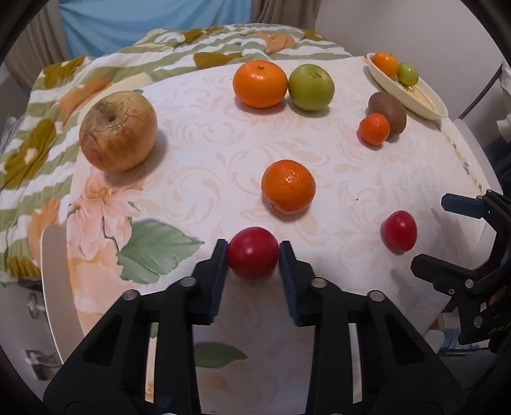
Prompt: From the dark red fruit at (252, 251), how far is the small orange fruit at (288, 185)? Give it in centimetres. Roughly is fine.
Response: Close to 5 centimetres.

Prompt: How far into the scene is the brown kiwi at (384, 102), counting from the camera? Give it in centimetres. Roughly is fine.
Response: It's 17 centimetres away.

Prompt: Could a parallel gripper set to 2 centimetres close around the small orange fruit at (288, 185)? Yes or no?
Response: no

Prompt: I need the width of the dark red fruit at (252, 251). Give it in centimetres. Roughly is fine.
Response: I'd say 3 centimetres.

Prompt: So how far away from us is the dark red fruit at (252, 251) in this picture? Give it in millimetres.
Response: Somewhere near 104 millimetres.

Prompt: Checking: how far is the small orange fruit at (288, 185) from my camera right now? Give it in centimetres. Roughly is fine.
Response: I'd say 12 centimetres.

